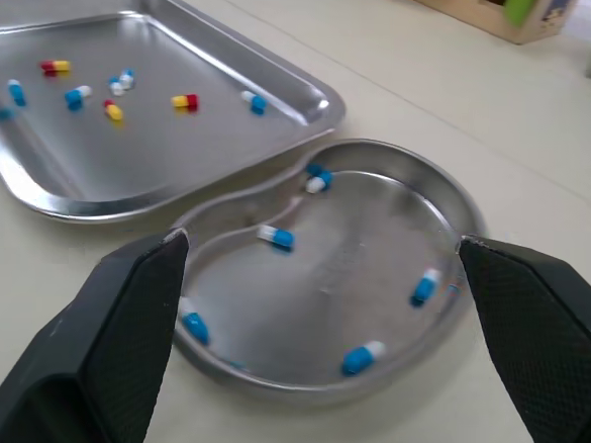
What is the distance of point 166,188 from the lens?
19.3cm

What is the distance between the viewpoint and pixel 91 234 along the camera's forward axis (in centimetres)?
19.2

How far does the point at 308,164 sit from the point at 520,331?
167 millimetres

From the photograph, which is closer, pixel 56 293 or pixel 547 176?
pixel 56 293

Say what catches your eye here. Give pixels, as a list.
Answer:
- tray (173,166)

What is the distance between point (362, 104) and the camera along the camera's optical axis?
31.8 centimetres

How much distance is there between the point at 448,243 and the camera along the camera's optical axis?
0.213 meters

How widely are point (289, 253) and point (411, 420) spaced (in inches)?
3.60

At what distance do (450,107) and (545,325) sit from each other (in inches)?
12.00

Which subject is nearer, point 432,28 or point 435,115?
point 435,115

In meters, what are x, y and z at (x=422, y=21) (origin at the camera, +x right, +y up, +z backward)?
(0.163, 0.256, -0.497)

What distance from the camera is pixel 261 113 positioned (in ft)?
0.961

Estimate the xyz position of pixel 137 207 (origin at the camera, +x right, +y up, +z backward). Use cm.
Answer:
(-7.3, 0.6, -18.1)

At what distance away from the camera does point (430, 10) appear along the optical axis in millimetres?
537

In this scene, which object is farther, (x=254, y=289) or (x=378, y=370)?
(x=254, y=289)

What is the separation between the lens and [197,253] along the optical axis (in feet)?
0.610

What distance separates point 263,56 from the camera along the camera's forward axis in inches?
12.46

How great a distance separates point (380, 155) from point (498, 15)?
0.369 metres
